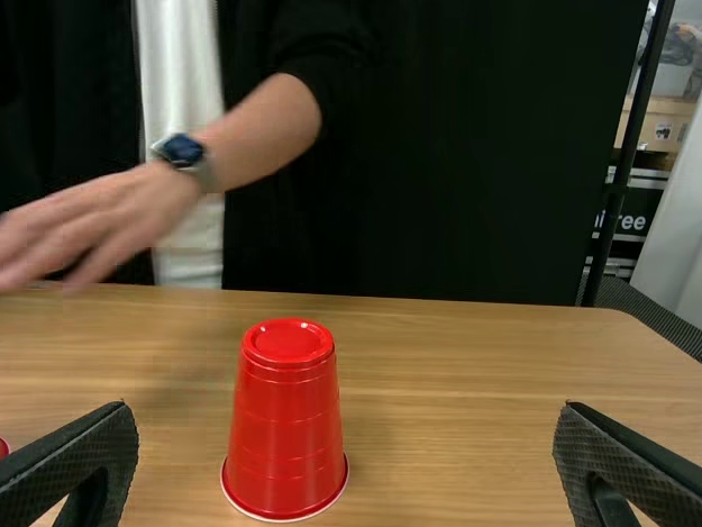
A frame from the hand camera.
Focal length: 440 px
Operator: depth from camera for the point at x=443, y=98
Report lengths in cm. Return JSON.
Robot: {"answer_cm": 78.2}
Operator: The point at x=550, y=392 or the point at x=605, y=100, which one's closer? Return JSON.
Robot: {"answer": "point at x=550, y=392"}
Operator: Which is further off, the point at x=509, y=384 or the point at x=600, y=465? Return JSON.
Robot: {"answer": "point at x=509, y=384"}
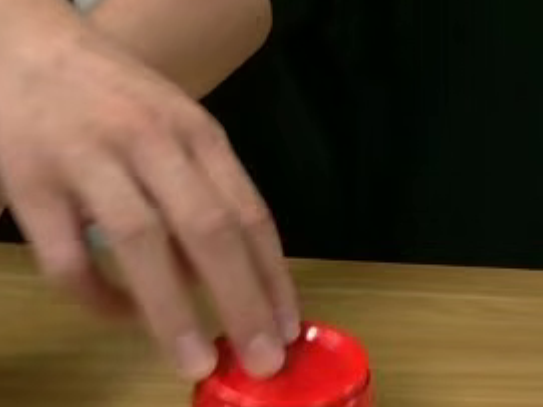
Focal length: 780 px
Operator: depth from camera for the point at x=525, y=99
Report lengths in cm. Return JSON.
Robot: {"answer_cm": 81.3}
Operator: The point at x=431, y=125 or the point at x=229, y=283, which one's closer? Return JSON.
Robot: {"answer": "point at x=229, y=283"}
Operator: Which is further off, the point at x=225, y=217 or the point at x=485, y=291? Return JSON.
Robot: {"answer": "point at x=485, y=291"}
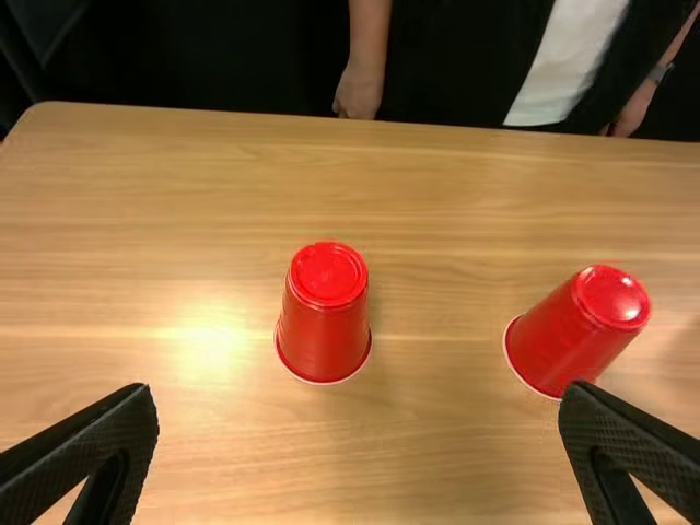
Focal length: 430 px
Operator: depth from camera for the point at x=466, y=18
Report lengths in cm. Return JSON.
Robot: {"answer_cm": 56.9}
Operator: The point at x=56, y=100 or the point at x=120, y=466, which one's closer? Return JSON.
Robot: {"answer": "point at x=120, y=466"}
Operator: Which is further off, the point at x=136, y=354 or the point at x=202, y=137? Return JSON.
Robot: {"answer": "point at x=202, y=137"}
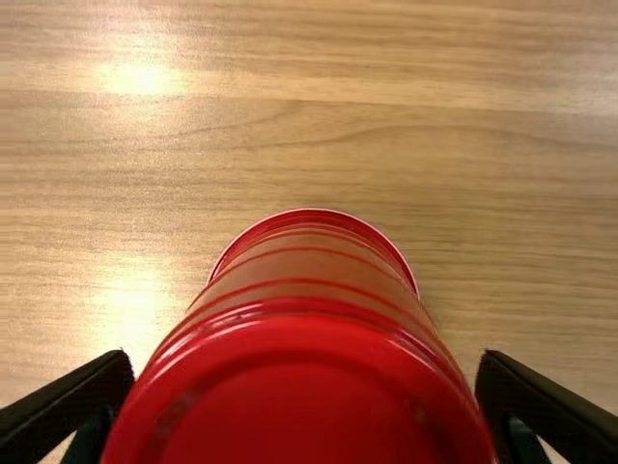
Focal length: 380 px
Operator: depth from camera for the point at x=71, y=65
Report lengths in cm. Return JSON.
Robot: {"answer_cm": 16.6}
